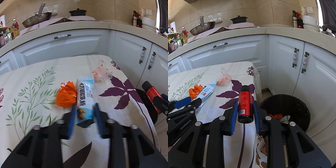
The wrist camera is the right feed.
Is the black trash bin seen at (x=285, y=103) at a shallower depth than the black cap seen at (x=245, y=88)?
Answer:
No
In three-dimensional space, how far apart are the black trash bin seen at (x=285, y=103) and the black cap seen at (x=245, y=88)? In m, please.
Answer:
Just about 0.38m.
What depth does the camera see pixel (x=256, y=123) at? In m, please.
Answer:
It's roughly 0.08m from the lens.
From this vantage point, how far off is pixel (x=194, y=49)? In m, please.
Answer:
Around 0.48m.
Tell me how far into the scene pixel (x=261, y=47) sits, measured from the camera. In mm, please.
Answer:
I'd estimate 663mm.
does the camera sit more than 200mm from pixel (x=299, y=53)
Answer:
Yes
